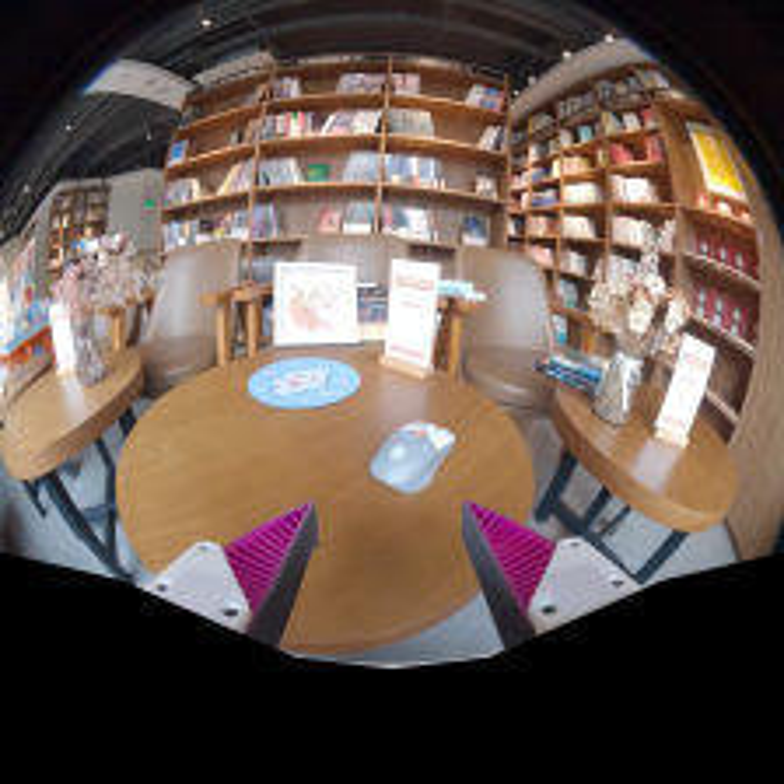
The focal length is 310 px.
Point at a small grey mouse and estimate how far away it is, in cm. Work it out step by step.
Pixel: (411, 456)
Edge pixels: (389, 440), (436, 470)
Size in the image = sqrt((436 - 389)^2 + (470 - 440)^2) = 56 px
Actual size: about 6.3 cm
Depth = focal length * actual size / size in the image = 310 * 6.3 / 56 = 34.9 cm
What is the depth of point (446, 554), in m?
0.246
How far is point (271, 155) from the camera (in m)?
1.616
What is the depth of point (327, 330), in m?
0.997
